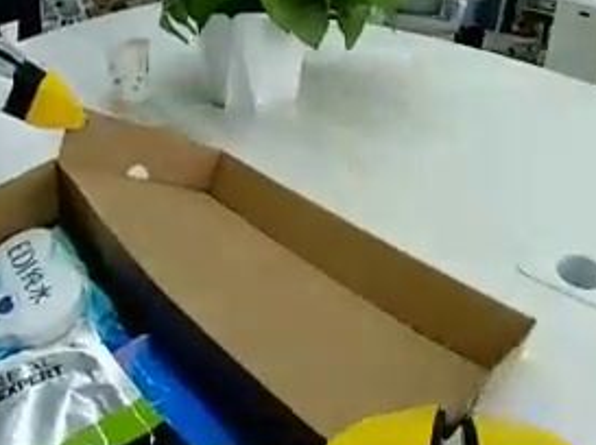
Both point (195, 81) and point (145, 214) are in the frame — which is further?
point (195, 81)

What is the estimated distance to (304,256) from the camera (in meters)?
0.311

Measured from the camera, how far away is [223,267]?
252 mm

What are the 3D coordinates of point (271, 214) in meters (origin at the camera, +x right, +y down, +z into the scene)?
(-0.019, -0.005, 0.335)

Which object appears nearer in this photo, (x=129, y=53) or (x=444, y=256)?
(x=444, y=256)

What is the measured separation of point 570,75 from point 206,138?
285.9cm

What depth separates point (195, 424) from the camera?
6.90 inches

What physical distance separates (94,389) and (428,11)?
3.623 m

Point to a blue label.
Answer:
(25, 278)

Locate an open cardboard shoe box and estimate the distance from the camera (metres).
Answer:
(291,286), 0.261 metres

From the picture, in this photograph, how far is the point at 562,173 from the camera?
43.2cm

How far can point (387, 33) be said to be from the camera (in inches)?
38.43

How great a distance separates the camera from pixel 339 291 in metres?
0.279

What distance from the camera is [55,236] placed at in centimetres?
28.1

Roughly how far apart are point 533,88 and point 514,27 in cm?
331.2

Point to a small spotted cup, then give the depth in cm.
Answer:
[129,66], 61.3 cm

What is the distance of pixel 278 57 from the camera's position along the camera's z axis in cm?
55.9

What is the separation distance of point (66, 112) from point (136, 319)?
153 mm

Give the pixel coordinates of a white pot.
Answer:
(254, 59)

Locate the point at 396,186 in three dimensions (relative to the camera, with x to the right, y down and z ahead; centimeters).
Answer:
(9.1, -3.3, 42.2)

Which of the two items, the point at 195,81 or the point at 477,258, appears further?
the point at 195,81
